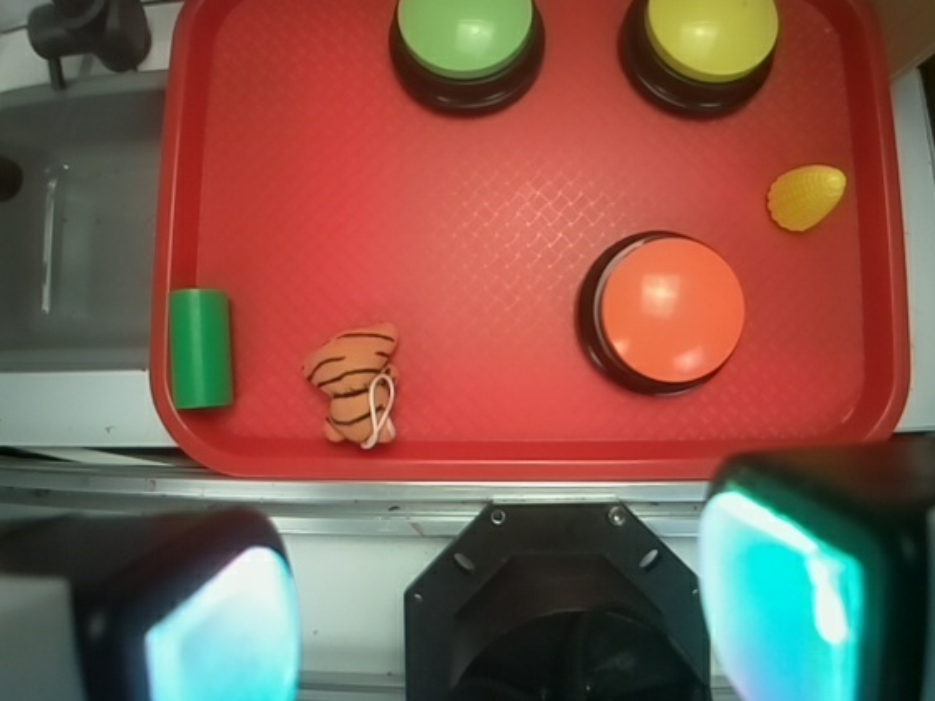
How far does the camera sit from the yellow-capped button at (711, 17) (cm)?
27.0 centimeters

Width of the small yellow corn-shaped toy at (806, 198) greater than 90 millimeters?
no

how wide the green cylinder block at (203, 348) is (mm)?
29 millimeters

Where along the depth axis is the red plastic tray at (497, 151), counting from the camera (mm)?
305 millimeters

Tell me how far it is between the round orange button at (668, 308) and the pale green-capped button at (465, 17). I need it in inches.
7.1 inches

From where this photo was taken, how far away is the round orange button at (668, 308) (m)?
0.261 meters

